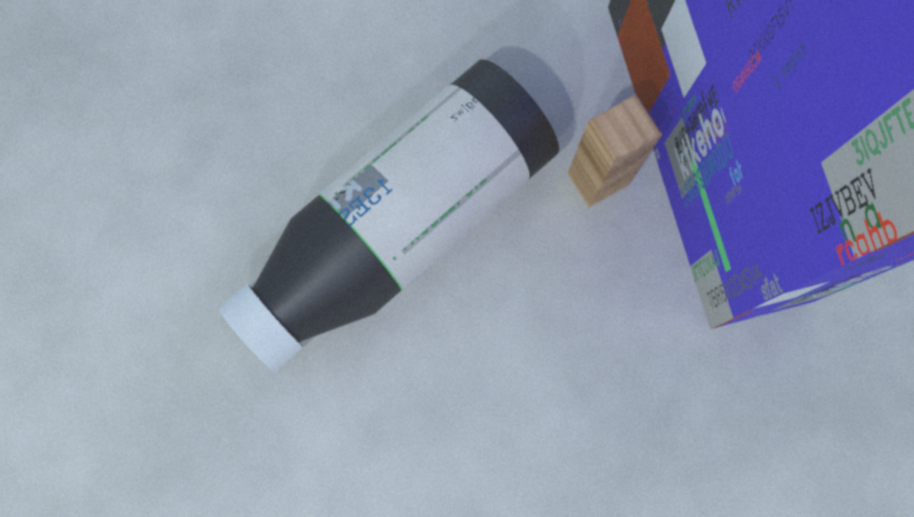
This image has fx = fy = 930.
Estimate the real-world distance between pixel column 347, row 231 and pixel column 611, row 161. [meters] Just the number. 0.09
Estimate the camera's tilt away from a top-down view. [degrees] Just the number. 12
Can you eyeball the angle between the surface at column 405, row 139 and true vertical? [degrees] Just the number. 54
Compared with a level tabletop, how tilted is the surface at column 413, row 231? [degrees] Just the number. 36
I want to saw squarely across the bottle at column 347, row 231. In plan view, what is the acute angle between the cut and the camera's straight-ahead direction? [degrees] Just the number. 42
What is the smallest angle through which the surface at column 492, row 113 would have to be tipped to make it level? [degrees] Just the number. 3
